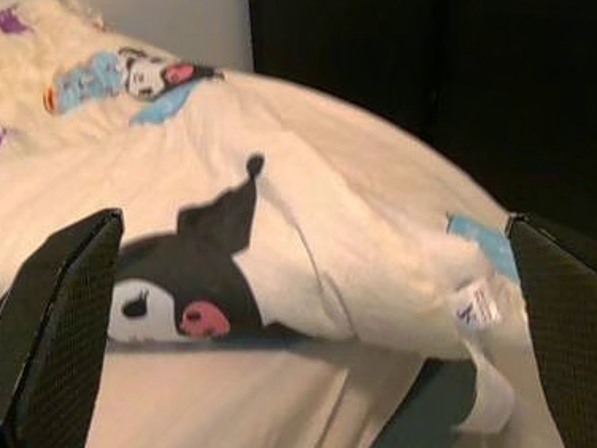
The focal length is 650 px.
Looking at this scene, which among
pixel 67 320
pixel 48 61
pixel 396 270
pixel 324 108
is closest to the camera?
pixel 67 320

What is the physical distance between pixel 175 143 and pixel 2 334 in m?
0.515

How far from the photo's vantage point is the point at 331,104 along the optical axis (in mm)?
712

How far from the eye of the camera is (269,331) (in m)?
0.496

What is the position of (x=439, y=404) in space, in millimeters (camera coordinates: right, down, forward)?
(155, 198, 755)

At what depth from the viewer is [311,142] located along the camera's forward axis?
58.2 centimetres

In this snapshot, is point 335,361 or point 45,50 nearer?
point 335,361

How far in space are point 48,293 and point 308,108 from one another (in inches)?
24.29

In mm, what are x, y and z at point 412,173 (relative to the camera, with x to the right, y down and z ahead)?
(108, -49, 627)

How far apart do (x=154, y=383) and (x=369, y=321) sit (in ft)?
0.548

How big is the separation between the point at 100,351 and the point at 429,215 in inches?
18.03

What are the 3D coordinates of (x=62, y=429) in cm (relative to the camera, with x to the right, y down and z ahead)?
(-2.9, 2.5, 8.1)

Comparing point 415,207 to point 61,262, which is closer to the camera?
point 61,262

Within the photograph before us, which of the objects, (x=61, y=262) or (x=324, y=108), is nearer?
(x=61, y=262)

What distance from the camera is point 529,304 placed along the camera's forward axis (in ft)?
0.361

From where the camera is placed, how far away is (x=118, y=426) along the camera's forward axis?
46.6 centimetres

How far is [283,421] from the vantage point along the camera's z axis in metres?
0.502

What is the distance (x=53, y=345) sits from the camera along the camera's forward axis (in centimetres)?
7.7

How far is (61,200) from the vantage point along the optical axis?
529 millimetres

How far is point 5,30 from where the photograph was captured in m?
0.947

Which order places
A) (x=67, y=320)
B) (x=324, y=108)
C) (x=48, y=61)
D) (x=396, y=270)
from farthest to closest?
(x=48, y=61) > (x=324, y=108) > (x=396, y=270) > (x=67, y=320)

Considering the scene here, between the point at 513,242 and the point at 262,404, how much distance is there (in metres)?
0.406
